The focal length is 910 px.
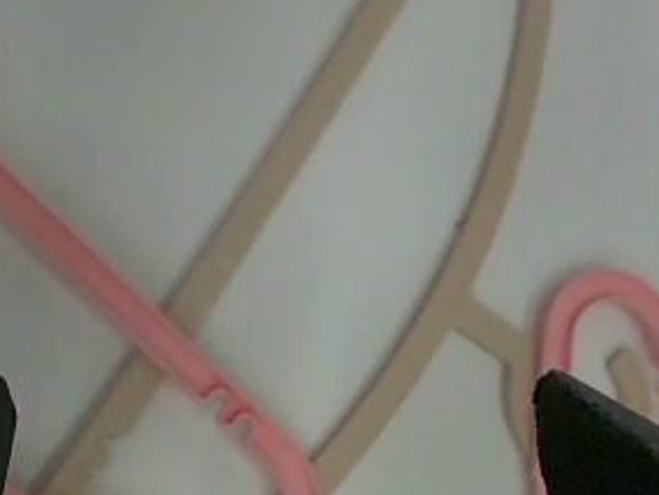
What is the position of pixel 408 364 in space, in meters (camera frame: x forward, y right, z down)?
(0.409, 0.035, 0.053)

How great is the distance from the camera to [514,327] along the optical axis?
434mm

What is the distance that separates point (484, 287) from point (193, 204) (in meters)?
0.144

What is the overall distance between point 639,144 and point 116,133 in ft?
0.892

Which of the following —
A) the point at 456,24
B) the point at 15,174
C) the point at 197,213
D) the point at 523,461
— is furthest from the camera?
the point at 456,24

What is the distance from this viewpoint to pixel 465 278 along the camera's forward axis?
43.0 cm

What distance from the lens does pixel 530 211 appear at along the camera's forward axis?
45.3 centimetres

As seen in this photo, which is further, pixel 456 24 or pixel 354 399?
pixel 456 24

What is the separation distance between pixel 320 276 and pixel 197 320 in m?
0.060

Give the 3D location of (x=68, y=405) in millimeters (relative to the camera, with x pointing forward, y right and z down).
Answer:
(353, -105, 63)

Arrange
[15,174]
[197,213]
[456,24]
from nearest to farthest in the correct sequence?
1. [15,174]
2. [197,213]
3. [456,24]

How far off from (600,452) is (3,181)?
298 millimetres

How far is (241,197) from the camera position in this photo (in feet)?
1.309

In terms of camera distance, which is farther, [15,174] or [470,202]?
[470,202]

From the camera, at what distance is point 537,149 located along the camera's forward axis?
462mm

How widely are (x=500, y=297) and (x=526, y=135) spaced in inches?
3.34

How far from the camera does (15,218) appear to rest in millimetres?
359

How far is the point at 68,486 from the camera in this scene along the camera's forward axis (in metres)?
0.344

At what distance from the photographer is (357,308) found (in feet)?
1.337

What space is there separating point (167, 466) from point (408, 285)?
0.449 feet

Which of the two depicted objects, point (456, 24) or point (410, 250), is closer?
point (410, 250)

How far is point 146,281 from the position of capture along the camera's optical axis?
0.376 m

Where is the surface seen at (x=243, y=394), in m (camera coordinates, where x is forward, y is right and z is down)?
(0.378, -0.036, 0.062)
